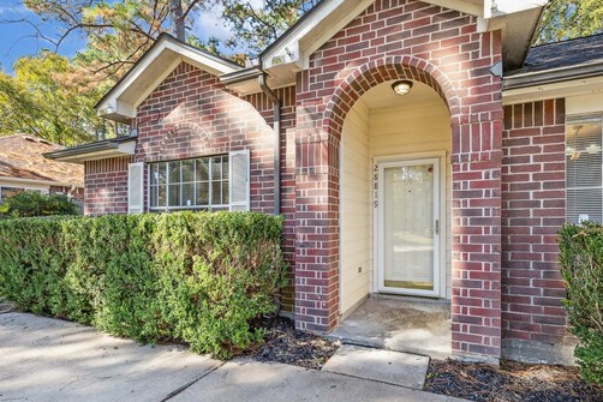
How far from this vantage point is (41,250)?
520cm

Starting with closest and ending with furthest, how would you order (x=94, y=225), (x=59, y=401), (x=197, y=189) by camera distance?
(x=59, y=401), (x=94, y=225), (x=197, y=189)

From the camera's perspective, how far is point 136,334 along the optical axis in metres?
4.20

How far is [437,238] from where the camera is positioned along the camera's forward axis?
512cm

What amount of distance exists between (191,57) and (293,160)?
2.50 meters

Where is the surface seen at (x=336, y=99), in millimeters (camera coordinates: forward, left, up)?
(3921, -448, 1282)

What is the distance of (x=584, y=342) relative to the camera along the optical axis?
271 centimetres

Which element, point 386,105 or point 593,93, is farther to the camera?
point 386,105

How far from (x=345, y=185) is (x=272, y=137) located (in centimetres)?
131

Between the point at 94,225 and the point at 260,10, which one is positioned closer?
the point at 94,225

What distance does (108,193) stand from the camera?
6.95 m

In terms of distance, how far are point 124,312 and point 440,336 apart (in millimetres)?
3848

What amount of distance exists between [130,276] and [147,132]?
2967 mm

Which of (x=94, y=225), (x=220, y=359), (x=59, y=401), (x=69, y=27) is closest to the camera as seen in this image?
(x=59, y=401)

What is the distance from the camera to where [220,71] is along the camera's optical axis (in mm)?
4988

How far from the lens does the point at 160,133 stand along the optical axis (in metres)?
5.86

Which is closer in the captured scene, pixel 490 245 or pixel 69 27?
pixel 490 245

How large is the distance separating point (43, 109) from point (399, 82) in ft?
76.0

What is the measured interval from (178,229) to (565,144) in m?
4.35

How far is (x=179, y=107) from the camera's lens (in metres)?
5.61

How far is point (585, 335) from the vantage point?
2.69 metres

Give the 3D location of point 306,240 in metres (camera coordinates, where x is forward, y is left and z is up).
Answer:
(4.11, -0.08, -0.48)

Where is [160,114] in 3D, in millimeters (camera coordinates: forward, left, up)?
(5852, 2528, 1579)
